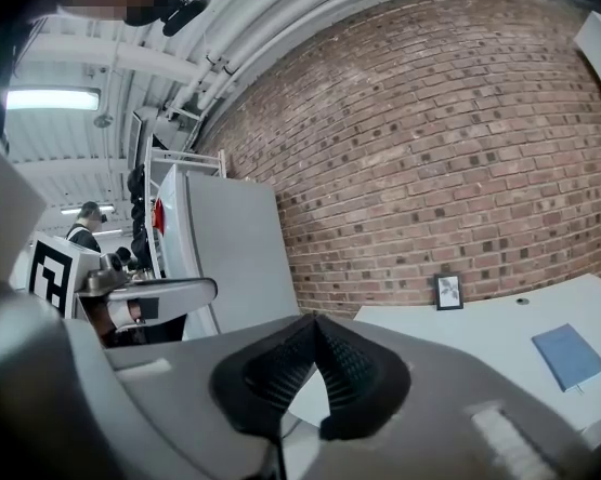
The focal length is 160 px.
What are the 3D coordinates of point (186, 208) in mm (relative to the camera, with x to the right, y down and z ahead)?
(-410, -111, 526)

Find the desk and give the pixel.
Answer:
(479, 333)

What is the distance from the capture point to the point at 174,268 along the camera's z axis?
59.8 cm

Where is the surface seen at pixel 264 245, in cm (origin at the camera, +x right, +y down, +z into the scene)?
(-17.9, 3.0, 81.2)

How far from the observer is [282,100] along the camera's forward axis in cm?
87.0

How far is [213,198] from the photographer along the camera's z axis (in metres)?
0.620

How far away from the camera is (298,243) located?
0.952 meters

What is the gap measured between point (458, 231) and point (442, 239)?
0.072 m

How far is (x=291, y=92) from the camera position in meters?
0.818

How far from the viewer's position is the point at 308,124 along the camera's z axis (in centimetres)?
79.2

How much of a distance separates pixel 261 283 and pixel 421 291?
28.69 inches

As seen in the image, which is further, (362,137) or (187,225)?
(362,137)

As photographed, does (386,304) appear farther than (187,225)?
Yes

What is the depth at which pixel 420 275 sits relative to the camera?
583mm

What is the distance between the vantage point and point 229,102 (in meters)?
1.228

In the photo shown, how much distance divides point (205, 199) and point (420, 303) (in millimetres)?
1004

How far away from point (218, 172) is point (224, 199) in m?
0.759
